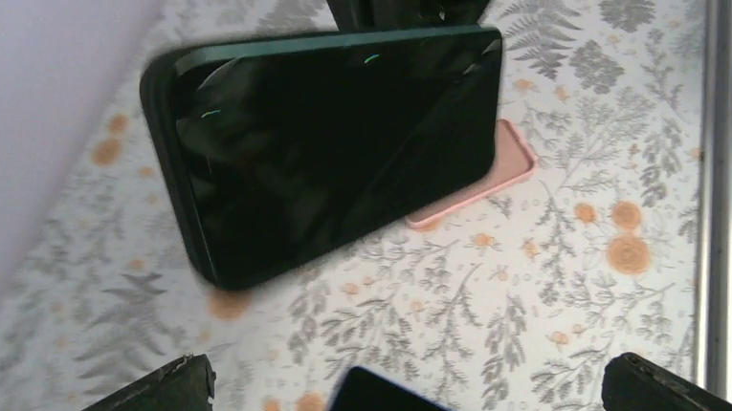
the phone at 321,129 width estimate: 7.0 centimeters
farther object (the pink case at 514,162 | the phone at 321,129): the pink case
